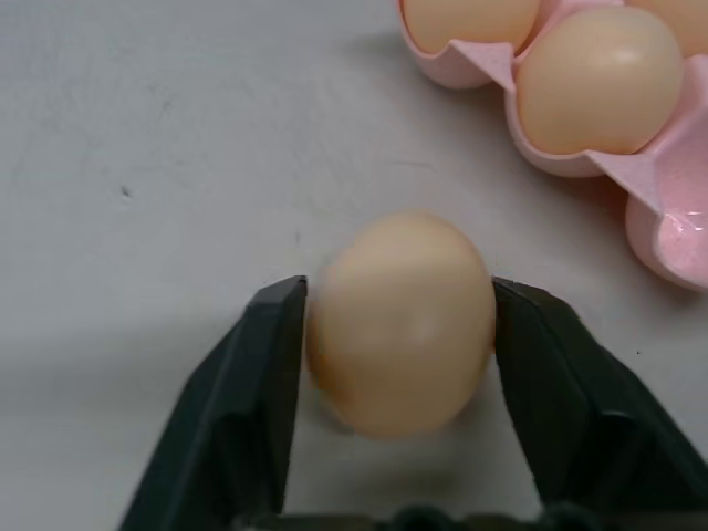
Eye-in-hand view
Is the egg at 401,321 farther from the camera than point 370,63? no
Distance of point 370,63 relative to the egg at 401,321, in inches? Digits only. 4.1
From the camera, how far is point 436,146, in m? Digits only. 0.134
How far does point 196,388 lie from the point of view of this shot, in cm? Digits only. 6.7
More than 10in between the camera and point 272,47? no
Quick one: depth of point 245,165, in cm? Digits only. 12.8
